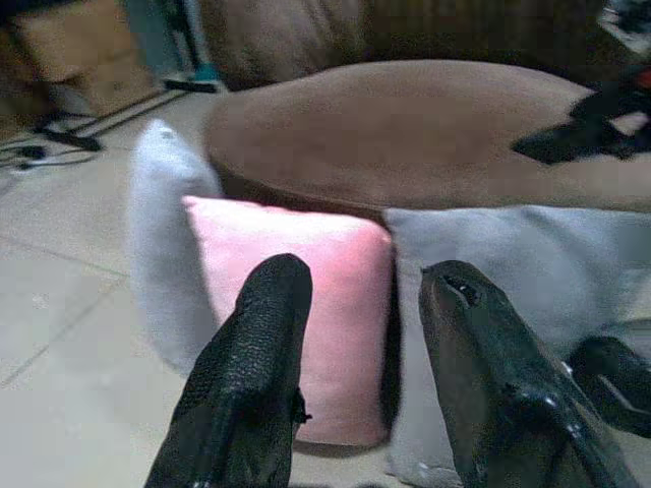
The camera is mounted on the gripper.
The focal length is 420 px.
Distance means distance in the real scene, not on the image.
Pixel (411, 250) to pixel (293, 190), how far? Roughly is fine. Answer: approx. 19 centimeters
distance camera pixel (411, 250)
Roughly is fine. Answer: approx. 42 centimeters
Tell me the distance from the viewpoint to pixel (293, 190). Roughly is fine. Answer: approx. 54 centimeters
